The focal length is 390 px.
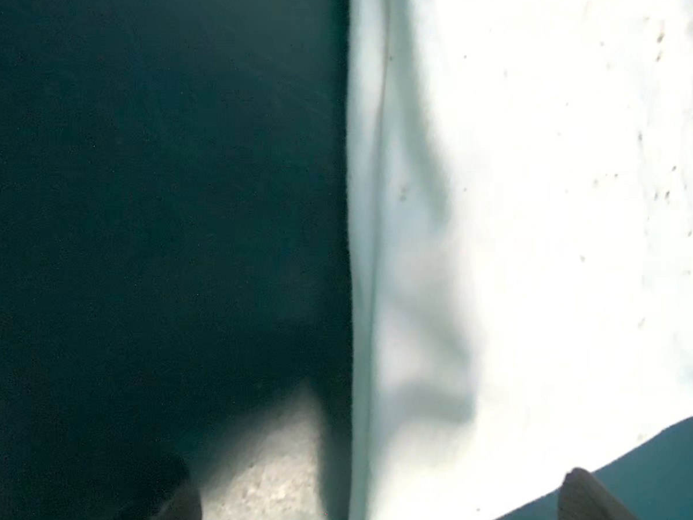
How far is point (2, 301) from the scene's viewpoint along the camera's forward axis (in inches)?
3.18

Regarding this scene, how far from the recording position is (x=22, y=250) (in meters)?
0.081

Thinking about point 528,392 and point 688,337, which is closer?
point 528,392

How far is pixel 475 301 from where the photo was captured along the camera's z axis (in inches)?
4.36

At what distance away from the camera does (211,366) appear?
0.324 feet

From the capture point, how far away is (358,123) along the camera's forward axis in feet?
0.326

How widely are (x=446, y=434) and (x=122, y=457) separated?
82mm

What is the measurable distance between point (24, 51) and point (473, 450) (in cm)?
14.0

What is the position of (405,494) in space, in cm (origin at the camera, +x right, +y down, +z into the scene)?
(1.7, 6.0, 10.7)

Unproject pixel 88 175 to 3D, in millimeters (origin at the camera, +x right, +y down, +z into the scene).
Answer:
(-53, -16, 84)

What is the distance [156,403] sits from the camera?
94 mm

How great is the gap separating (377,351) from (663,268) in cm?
14.5

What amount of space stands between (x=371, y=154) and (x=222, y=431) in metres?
0.075

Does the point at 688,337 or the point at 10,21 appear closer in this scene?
the point at 10,21

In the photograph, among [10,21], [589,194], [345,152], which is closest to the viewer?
[10,21]

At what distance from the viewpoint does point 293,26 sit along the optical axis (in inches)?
3.84

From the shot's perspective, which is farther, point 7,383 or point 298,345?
point 298,345

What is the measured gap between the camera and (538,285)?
12.4cm

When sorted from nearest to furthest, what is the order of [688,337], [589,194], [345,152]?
[345,152], [589,194], [688,337]

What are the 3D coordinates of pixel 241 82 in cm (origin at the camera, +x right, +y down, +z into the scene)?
(-2.5, -4.0, 9.4)

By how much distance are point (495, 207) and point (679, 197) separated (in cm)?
11.4

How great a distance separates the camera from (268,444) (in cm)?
10.6

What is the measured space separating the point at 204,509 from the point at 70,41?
0.103 m
